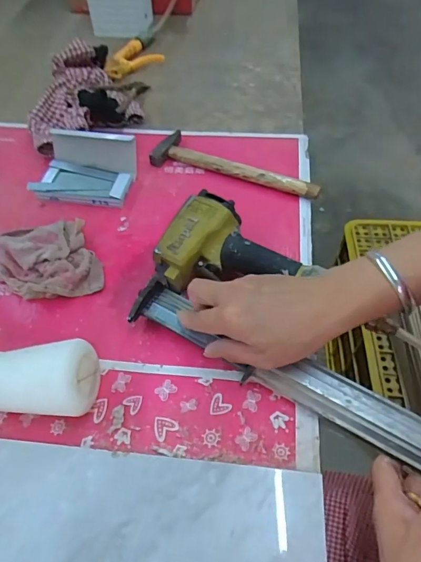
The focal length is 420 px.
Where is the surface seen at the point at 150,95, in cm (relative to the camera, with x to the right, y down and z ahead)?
(-10.8, -33.4, 75.1)

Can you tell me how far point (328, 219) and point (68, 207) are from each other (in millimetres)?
1163

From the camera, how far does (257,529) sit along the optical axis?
0.311 metres

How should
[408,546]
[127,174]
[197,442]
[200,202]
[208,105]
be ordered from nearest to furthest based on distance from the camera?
1. [408,546]
2. [197,442]
3. [200,202]
4. [127,174]
5. [208,105]

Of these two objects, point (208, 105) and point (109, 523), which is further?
point (208, 105)

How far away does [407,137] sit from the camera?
6.054ft

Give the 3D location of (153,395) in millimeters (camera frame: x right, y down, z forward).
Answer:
(-53, 107, 391)

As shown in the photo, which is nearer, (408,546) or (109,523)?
(408,546)

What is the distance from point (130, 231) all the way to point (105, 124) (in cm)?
24.2

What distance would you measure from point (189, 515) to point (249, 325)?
0.151m

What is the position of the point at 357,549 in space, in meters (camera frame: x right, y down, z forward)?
(0.127, 0.232, 0.361)

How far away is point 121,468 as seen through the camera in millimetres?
338

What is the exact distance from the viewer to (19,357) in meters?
0.365

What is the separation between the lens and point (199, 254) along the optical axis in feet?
1.446

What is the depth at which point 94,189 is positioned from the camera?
1.869ft

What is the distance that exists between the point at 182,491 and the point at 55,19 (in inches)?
44.03

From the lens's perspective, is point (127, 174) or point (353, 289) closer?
point (353, 289)

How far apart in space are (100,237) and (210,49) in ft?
1.759

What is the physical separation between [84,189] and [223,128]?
0.249m

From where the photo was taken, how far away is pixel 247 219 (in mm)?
537

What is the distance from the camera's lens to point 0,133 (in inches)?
27.05

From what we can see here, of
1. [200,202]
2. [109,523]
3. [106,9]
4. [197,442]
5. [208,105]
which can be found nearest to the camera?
[109,523]

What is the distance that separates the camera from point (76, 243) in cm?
50.3
